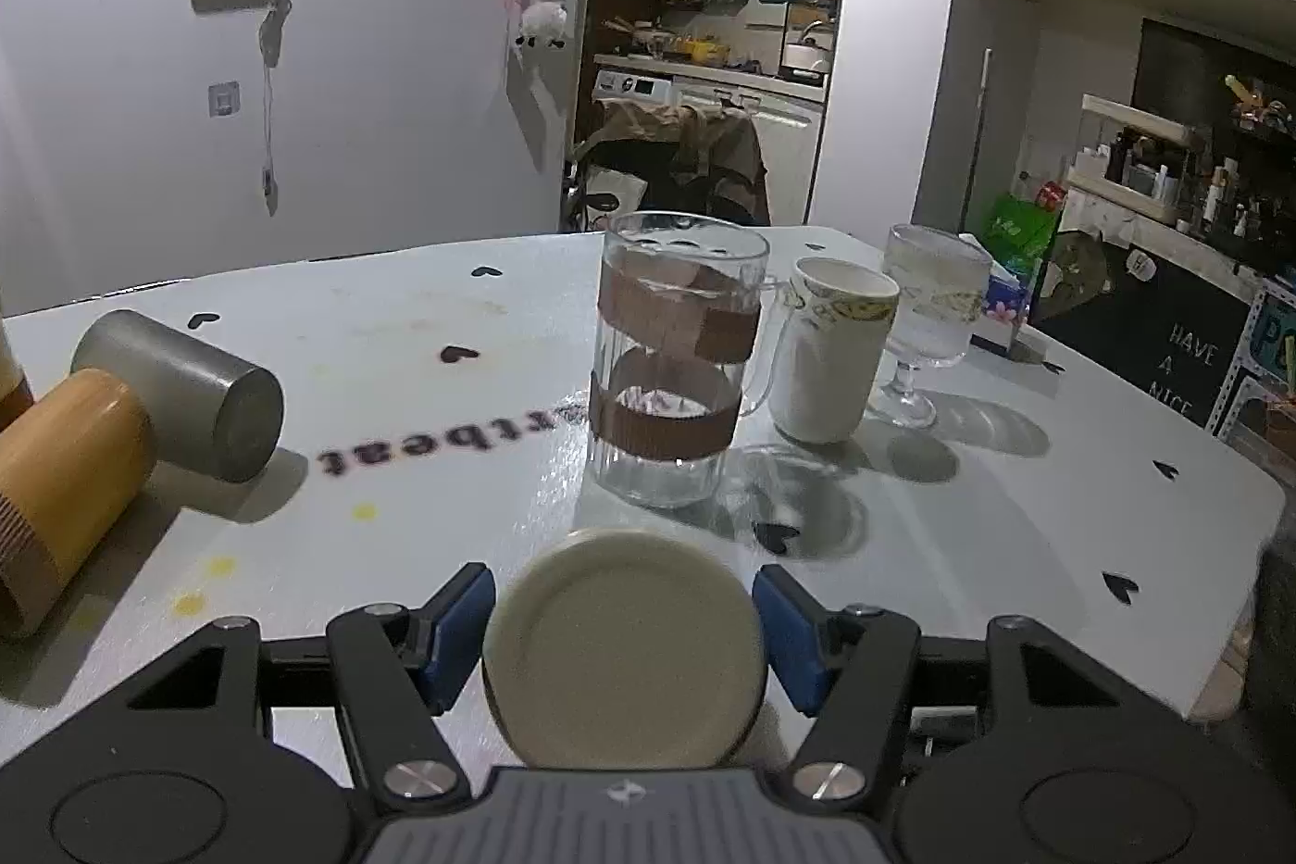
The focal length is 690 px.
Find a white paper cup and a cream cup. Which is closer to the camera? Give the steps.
White paper cup: at (835, 349), depth ≈ 35.1 cm
Cream cup: at (624, 647), depth ≈ 11.6 cm
Depths: 11.6 < 35.1
Closer: cream cup
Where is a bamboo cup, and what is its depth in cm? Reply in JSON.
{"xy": [39, 493], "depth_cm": 19.3}
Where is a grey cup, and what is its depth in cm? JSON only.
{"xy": [182, 391], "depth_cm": 27.2}
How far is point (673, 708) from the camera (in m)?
0.113
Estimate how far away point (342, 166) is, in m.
1.065
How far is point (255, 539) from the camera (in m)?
0.273
